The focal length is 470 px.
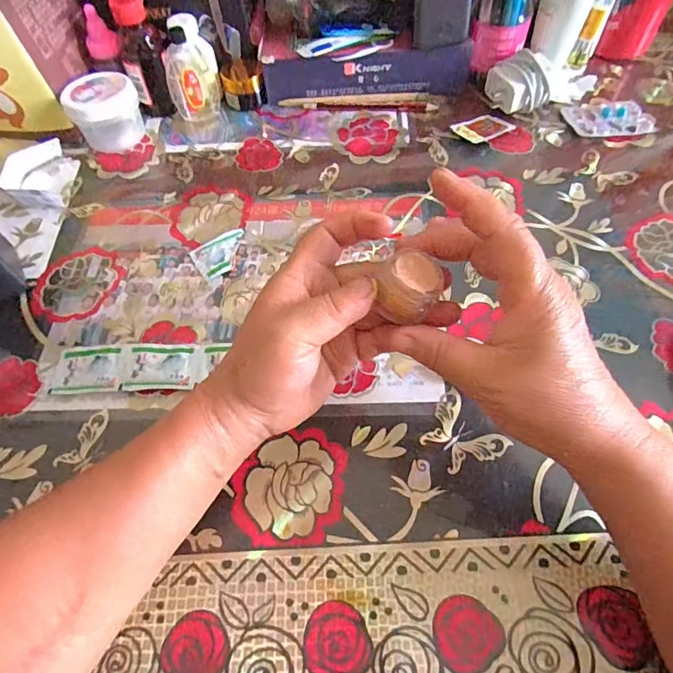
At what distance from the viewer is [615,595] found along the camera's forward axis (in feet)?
0.841

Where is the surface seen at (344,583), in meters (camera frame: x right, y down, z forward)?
(0.004, 0.142, 0.271)

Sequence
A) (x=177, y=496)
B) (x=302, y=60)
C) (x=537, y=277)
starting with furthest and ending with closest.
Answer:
(x=302, y=60) > (x=177, y=496) > (x=537, y=277)

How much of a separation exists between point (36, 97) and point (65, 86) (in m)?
0.030

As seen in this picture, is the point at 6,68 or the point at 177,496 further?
the point at 6,68

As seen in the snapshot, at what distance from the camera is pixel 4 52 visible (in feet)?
1.330

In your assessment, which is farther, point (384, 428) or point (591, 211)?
point (591, 211)

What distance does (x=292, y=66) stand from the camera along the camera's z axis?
0.477 meters

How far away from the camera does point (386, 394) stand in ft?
1.082

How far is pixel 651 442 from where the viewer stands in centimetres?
21.1

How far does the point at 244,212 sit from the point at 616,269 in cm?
31.8

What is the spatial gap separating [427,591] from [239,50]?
52.2 cm

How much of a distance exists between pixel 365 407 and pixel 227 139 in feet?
1.079

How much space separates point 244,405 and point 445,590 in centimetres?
15.7

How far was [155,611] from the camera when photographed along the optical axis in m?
0.267

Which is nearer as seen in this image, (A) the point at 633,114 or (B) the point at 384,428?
(B) the point at 384,428

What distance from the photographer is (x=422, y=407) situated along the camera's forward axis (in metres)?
0.324

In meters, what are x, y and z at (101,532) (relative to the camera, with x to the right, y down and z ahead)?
(-0.111, 0.093, 0.222)

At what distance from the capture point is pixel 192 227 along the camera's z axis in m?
0.421

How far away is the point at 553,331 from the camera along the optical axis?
205mm

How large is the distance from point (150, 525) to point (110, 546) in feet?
0.062

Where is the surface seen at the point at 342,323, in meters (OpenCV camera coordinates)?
(0.003, -0.006, 0.232)

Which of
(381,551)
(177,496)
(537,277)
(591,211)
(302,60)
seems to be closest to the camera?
(537,277)
